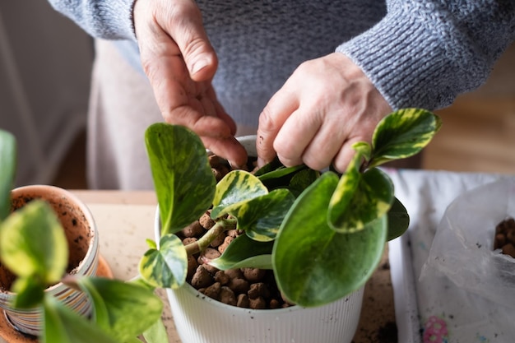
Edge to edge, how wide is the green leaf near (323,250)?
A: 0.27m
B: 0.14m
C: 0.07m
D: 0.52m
C
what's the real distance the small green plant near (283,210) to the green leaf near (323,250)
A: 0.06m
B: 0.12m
A
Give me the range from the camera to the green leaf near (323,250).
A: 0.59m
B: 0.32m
A
